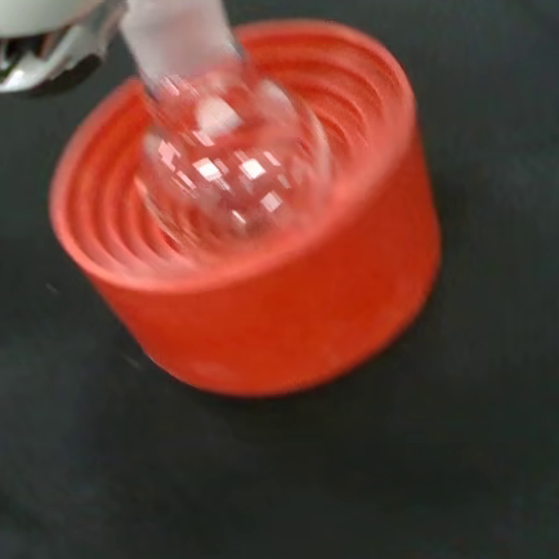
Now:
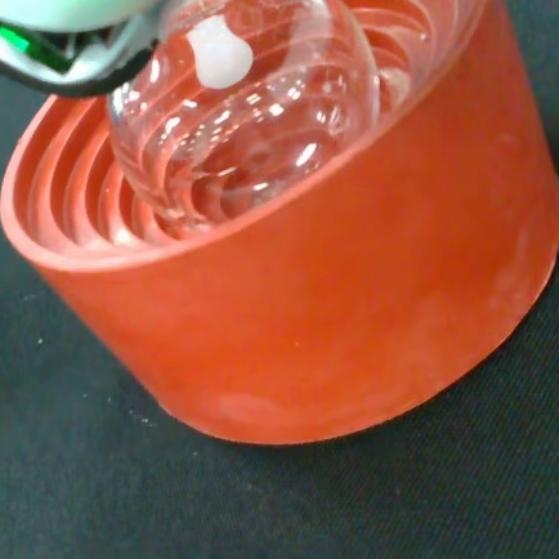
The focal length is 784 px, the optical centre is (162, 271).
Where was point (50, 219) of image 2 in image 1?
[88, 227]
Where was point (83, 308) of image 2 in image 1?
[110, 298]
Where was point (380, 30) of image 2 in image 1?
[333, 121]
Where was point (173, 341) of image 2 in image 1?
[172, 331]
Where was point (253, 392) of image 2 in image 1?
[218, 364]
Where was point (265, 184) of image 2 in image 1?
[242, 225]
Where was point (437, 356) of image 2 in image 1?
[337, 353]
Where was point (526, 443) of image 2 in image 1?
[383, 413]
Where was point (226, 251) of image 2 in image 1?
[218, 291]
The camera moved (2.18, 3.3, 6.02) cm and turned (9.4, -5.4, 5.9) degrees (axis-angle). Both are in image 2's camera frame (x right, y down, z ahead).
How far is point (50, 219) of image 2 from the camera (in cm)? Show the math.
In image 1: (88, 227)
Lens distortion: small
Corrected for the turn = (88, 227) rotated by (-9.4, 5.4, -5.9) degrees = (164, 360)
Disparity in y = 360 - 219 = 141 px
Pixels from centre = 360 - 271 = 89 px
Depth = (focal length * move down - pixels from centre * move ahead) / disparity = (784 * 3.3 - 89 * 6.02) / 141 = (2587.2 - 535.78) / 141 = 2051.42 / 141 = 14.5 cm
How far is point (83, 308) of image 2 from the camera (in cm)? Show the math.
In image 1: (110, 298)
Lens distortion: small
Corrected for the turn = (110, 298) rotated by (-9.4, 5.4, -5.9) degrees = (194, 430)
Disparity in y = 430 - 308 = 122 px
Pixels from centre = 430 - 271 = 159 px
Depth = (focal length * move down - pixels from centre * move ahead) / disparity = (784 * 3.3 - 159 * 6.02) / 122 = (2587.2 - 957.18) / 122 = 1630.02 / 122 = 13.4 cm
